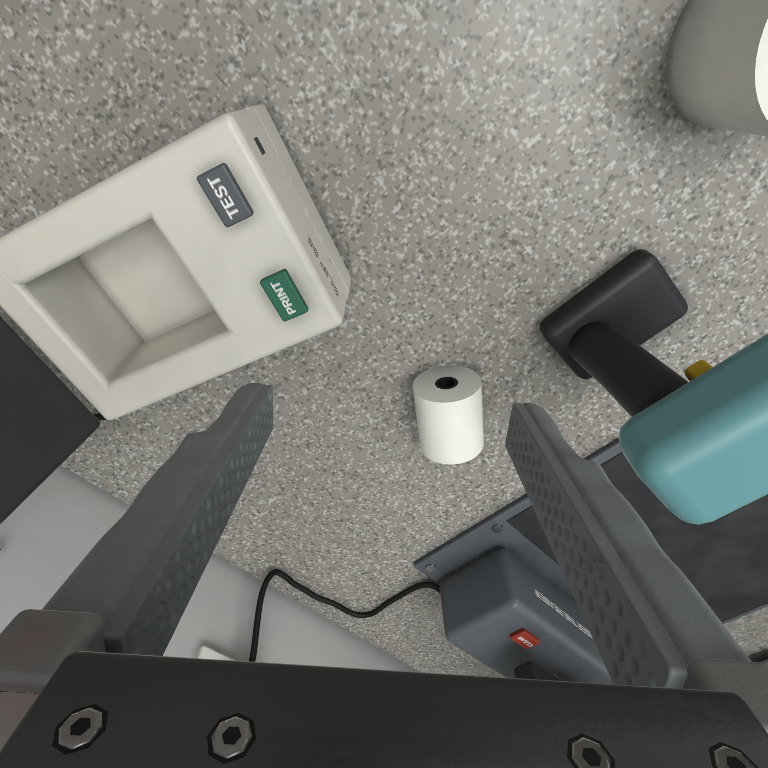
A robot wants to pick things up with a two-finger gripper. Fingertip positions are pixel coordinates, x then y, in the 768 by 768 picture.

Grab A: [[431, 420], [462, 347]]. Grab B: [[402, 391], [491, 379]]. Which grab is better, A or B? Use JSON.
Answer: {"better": "B", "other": "finger_hits_object"}

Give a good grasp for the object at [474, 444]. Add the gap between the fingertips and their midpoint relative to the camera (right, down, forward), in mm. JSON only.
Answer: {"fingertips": [[402, 414], [493, 404]], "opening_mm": 70, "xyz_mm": [49, 20, 376]}

